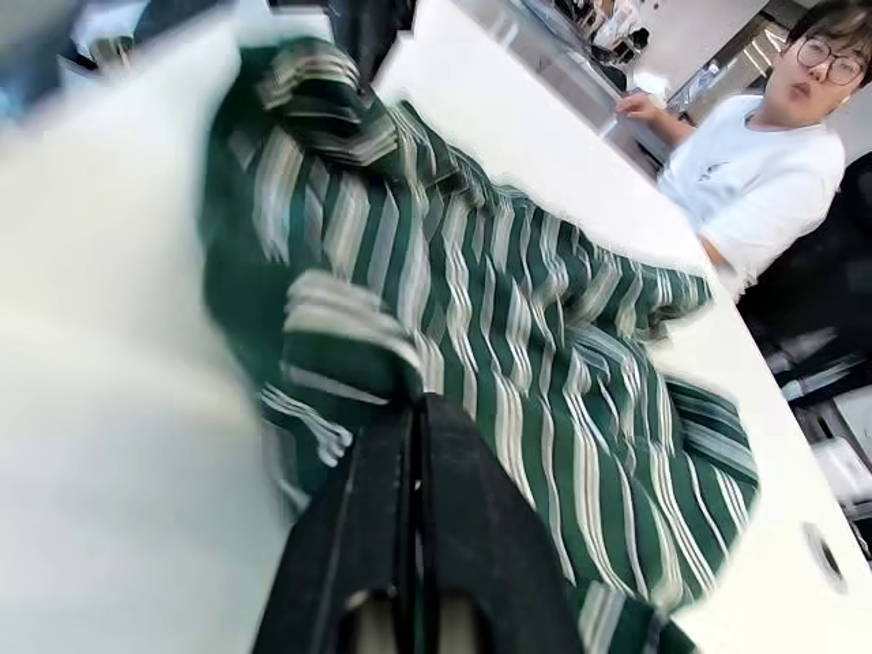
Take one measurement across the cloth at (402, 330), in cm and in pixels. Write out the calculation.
Real size ~ 30.3 cm
Edges: (203, 204), (734, 540)
Apparent size = sqrt((734 - 203)**2 + (540 - 204)**2) = 628 px
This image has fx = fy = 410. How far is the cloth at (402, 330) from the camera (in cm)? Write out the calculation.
Distance from the camera = focal length * real size / apparent size = 410 * 30.3 / 628 = 19.8 cm
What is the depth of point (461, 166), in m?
0.28
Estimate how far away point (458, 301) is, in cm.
20.8
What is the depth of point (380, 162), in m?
0.21
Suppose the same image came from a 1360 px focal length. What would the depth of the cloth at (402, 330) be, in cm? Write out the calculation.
Distance from the camera = focal length * real size / apparent size = 1360 * 30.3 / 628 = 65.6 cm
